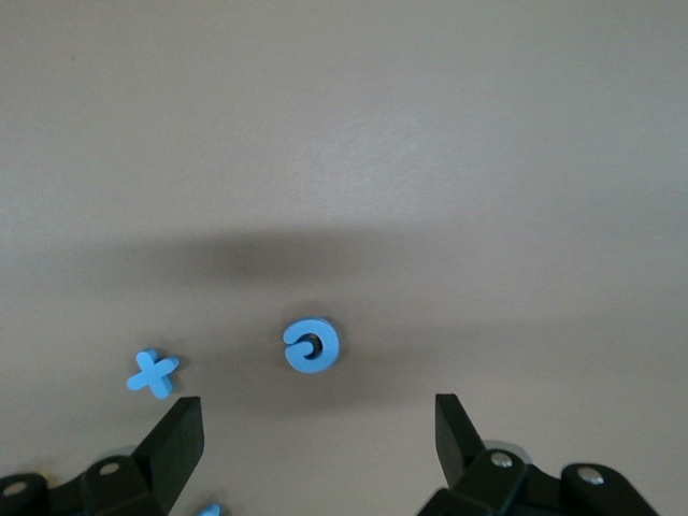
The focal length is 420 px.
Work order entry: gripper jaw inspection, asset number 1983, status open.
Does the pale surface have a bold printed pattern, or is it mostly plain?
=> Mostly plain
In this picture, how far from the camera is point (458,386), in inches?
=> roughly 10.1 inches
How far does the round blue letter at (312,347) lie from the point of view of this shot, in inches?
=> roughly 9.5 inches
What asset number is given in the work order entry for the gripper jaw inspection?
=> The asset number is 1983.
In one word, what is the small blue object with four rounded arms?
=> Cross
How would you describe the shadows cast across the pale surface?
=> Soft and blurry
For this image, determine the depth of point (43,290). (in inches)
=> roughly 9.5 inches
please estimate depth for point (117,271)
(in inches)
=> roughly 9.5 inches
